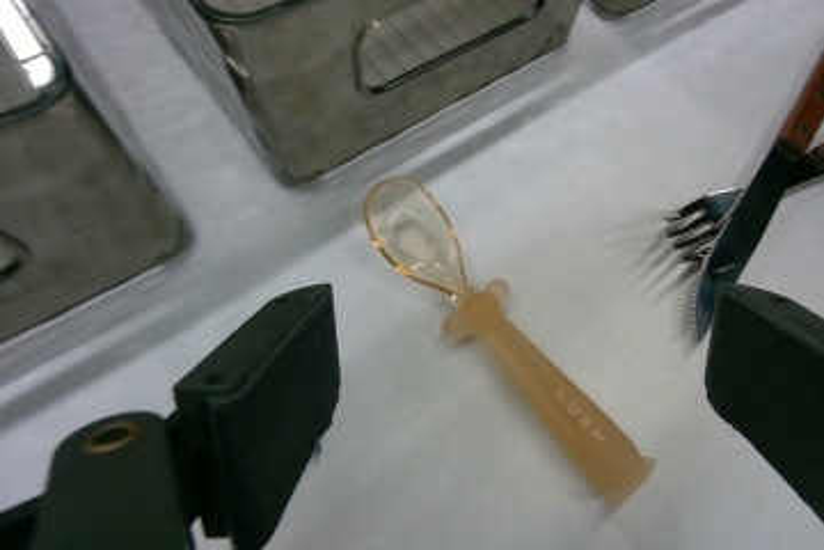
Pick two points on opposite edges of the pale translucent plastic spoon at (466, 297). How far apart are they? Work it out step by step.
Physical size ≈ 13.9 cm
Edges: (374, 187), (629, 491)
Apparent size = √((629 - 374)² + (491 - 187)²) = 397 px
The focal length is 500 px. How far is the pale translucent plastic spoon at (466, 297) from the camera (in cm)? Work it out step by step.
Depth = focal length · physical size / apparent size = 500 · 13.9 / 397 = 17.5 cm
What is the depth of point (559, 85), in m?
0.224
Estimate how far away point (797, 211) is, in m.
0.215
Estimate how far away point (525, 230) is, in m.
0.193
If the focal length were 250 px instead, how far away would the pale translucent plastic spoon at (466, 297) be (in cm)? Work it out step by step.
Depth = focal length · physical size / apparent size = 250 · 13.9 / 397 = 8.8 cm
